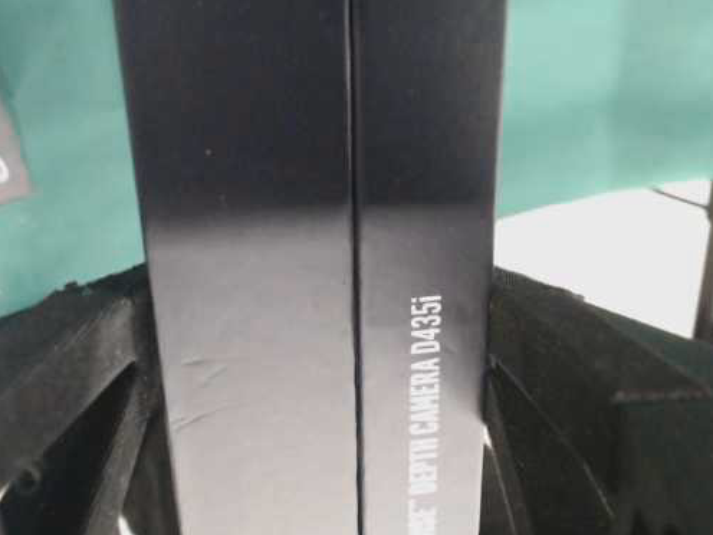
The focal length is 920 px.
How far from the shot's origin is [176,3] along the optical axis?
0.11 meters

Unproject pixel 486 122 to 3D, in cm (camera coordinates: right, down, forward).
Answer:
(1.8, -2.0, 12.6)

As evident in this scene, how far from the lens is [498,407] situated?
14.3cm

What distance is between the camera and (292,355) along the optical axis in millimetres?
137

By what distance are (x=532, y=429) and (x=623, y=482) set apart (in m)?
0.04

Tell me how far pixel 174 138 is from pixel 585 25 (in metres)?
0.41

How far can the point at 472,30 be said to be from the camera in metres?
0.12

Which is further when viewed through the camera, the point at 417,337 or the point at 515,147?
the point at 515,147

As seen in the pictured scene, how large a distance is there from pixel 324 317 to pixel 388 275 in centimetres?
1.1

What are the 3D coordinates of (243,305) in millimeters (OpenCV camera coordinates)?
(-16, 6, 133)

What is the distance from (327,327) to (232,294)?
15mm

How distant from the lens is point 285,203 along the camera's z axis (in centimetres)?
12.8

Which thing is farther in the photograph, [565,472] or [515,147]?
[515,147]

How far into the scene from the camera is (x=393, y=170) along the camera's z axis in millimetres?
128

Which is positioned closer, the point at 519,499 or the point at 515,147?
the point at 519,499

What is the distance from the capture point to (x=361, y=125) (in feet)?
0.41

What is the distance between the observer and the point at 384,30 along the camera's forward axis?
119 mm

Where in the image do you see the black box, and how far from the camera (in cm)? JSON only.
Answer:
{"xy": [321, 222], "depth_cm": 13.0}
